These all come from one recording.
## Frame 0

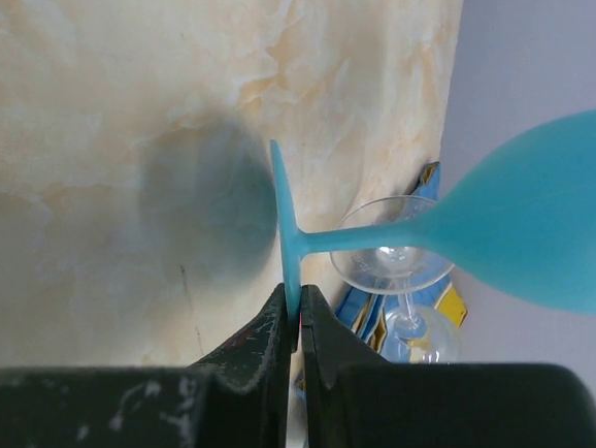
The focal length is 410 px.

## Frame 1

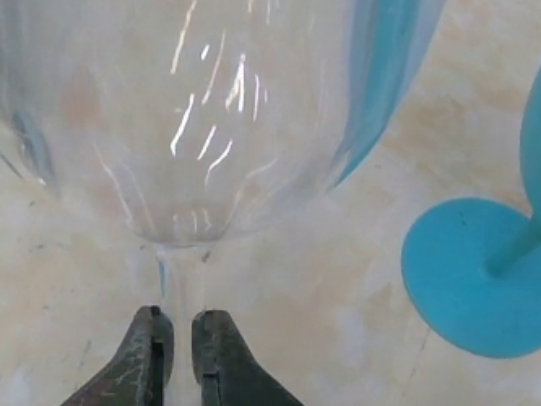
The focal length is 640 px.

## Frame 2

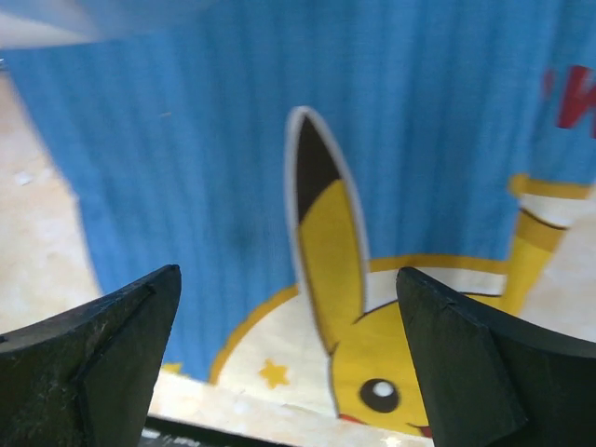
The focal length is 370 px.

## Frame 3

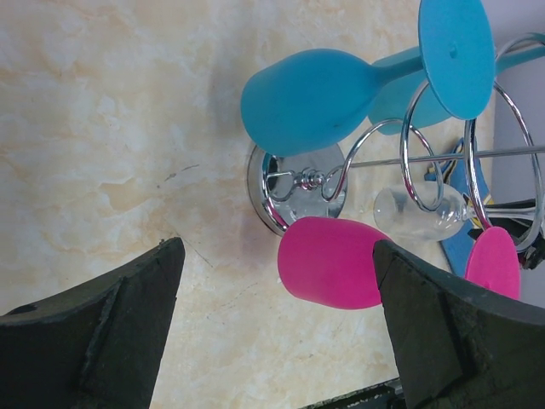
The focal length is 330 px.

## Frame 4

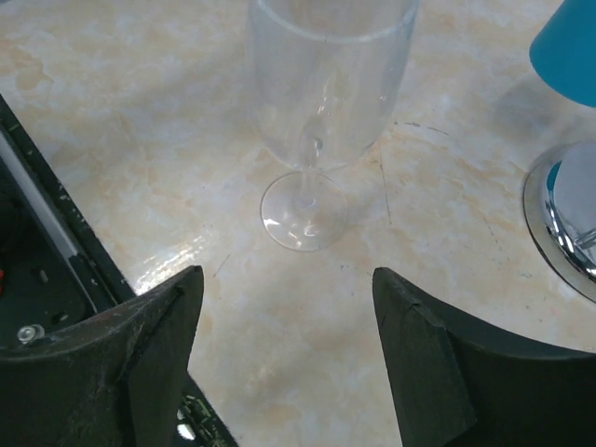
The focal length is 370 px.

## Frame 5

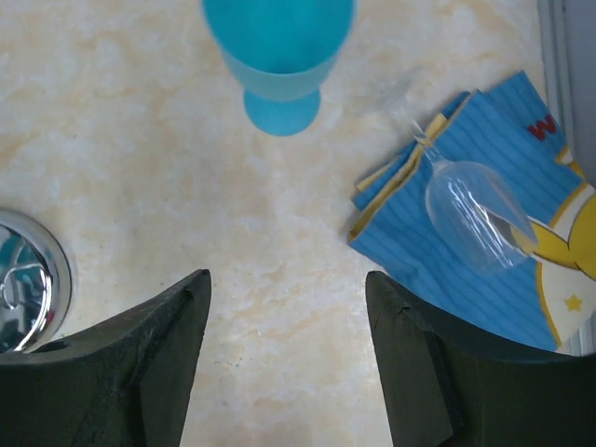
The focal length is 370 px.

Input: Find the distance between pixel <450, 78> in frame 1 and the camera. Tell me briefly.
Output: Pixel <450, 78> in frame 1 sits 34.1 cm from the camera.
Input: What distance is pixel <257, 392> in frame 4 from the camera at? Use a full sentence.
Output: Relative to the camera, pixel <257, 392> in frame 4 sits at a depth of 23.2 cm.
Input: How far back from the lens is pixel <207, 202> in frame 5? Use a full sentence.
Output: Pixel <207, 202> in frame 5 appears at a camera distance of 35.5 cm.
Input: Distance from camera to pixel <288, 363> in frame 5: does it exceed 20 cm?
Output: Yep
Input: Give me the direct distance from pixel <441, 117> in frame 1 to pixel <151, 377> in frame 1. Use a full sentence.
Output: The segment joining pixel <441, 117> in frame 1 and pixel <151, 377> in frame 1 has a length of 26.1 cm.
